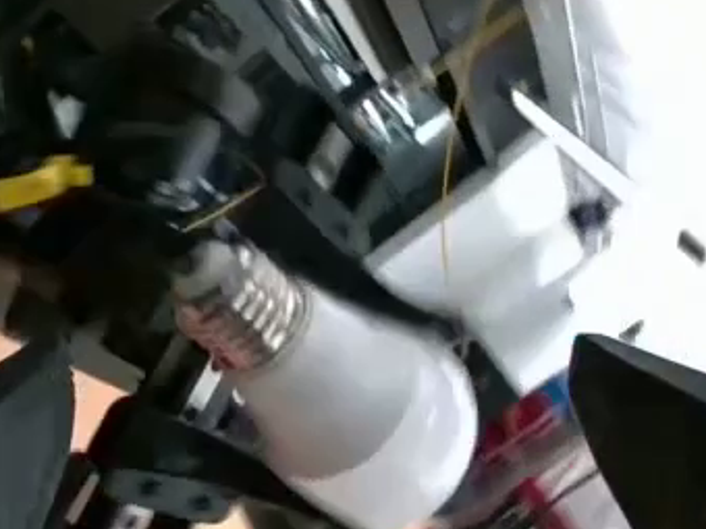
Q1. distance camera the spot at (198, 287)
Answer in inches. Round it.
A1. ~6 inches

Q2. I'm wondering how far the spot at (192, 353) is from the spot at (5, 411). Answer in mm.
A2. ~138 millimetres

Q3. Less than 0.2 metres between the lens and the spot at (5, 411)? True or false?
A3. True

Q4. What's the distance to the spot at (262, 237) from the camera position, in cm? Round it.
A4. ~21 centimetres

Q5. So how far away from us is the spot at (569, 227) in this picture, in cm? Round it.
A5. ~491 centimetres

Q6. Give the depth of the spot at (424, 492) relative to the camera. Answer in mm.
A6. ~164 millimetres

